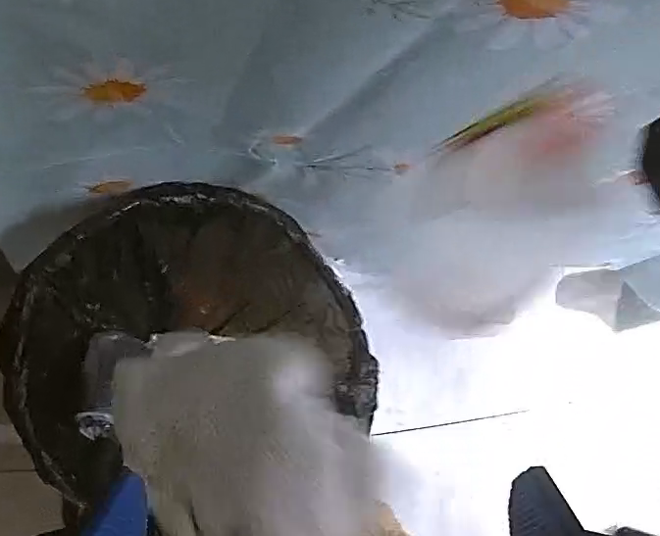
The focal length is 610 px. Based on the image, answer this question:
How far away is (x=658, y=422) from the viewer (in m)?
1.35

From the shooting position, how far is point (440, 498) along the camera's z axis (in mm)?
1066

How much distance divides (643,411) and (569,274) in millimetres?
604

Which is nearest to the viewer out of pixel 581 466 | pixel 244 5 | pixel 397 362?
pixel 244 5

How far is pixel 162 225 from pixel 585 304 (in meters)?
0.82

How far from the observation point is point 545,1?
16.6 cm

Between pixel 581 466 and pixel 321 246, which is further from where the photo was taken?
pixel 581 466

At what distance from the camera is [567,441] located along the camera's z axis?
3.984 ft

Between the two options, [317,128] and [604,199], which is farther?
[604,199]

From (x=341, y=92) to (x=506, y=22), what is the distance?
0.266 ft

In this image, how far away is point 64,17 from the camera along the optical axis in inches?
6.22

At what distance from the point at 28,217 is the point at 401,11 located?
0.28 meters

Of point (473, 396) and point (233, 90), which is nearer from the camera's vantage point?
point (233, 90)

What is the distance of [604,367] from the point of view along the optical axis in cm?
129.1

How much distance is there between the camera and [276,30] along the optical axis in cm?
18.7

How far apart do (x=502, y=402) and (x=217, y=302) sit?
829 mm

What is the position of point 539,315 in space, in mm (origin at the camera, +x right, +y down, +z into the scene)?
(443, 94, 1226)

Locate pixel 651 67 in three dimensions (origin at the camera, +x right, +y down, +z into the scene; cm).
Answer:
(12.3, -8.0, 20.2)

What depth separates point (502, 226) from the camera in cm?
48.5

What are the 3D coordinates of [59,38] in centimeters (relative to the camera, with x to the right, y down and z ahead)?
(-8.5, -7.5, 17.0)

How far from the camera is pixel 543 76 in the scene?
218 millimetres

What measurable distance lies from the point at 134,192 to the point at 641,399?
136.6cm

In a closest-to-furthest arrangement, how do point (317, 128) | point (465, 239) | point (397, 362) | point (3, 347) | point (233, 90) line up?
point (233, 90) < point (317, 128) < point (3, 347) < point (465, 239) < point (397, 362)
